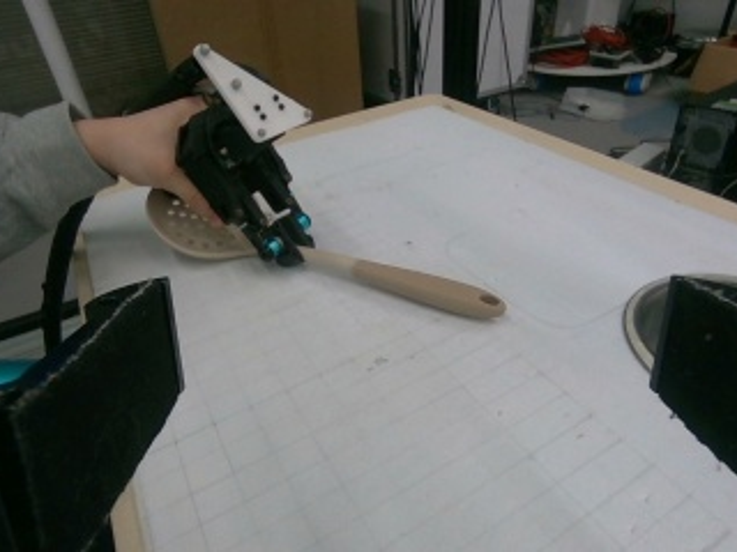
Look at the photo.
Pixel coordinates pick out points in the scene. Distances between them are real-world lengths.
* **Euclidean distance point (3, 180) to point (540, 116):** 104.0 inches
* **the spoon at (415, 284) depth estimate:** 14.5 inches
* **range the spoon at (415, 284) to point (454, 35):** 51.3 inches
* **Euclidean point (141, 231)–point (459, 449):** 15.5 inches
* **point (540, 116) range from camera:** 102.6 inches
